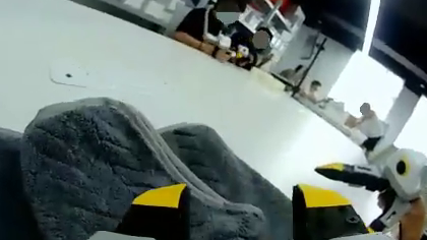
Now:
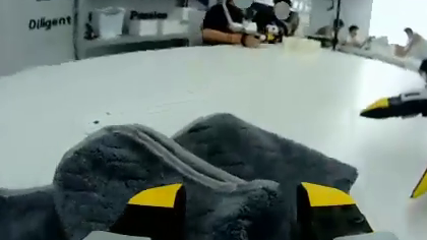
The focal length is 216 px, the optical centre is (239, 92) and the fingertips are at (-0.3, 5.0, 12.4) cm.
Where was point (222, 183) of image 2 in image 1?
[207, 196]
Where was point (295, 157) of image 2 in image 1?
[261, 189]
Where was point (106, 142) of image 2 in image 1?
[101, 115]
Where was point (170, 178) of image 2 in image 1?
[159, 177]
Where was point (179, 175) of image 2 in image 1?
[167, 176]
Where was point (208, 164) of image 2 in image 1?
[192, 173]
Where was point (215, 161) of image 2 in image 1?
[195, 171]
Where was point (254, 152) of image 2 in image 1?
[230, 173]
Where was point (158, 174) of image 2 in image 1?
[148, 169]
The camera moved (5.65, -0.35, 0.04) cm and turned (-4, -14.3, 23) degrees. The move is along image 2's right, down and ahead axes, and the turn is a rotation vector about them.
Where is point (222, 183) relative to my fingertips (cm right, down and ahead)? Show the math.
Same point in image 1: (207, 196)
Lens distortion: significant, but it mostly cancels in the depth
Corrected for the turn = (207, 196) rotated by (4, 14.3, -23) degrees = (300, 173)
Disparity in x = 300 − 222 = 78 px
Pixels from centre = 300 − 239 = 61 px
Depth = (focal length × move right − pixels from centre × move ahead) ÷ disparity = (216 × 5.65 − 61 × 0.04) ÷ 78 = (1220.4 − 2.44) ÷ 78 = 1217.96 ÷ 78 = 15.6 cm
Right of the camera ≈ -1.3 cm
Down from the camera ≈ 7.0 cm
From the fingertips = (right, down, depth) − fingertips = (-1.3, 7.0, 15.6) − (-0.3, 5.0, 12.4) = (-1.0, 2.0, 3.2) cm
Between the fingers? no
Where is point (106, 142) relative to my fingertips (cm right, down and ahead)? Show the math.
Same point in image 1: (101, 115)
Lens distortion: too large to triangulate
Depth ≈ 14.5 cm
Right of the camera ≈ -10.6 cm
Down from the camera ≈ 4.0 cm
From the fingertips = (right, down, depth) − fingertips = (-10.6, 4.0, 14.5) − (-0.3, 5.0, 12.4) = (-10.3, -1.0, 2.1) cm
Between the fingers? no
